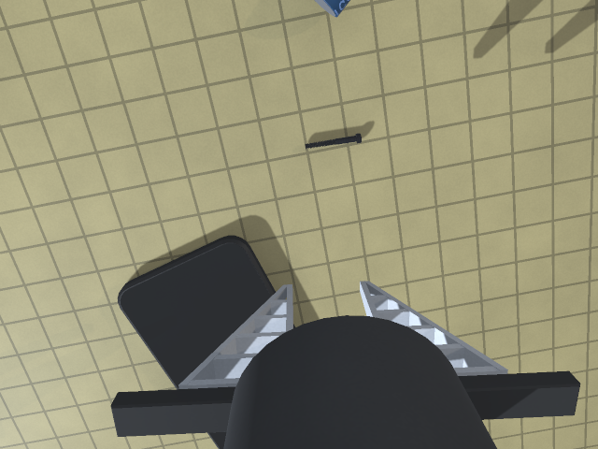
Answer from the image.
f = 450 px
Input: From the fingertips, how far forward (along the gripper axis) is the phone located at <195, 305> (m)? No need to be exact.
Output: approx. 0.05 meters
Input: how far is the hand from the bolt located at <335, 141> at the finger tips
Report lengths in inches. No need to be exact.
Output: approx. 3 inches
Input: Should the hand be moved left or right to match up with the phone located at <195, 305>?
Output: left
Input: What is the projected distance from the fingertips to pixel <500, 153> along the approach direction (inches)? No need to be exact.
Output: approx. 2 inches
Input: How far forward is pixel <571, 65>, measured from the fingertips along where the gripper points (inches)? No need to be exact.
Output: approx. 2 inches
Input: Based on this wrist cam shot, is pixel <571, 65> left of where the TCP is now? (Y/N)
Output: N
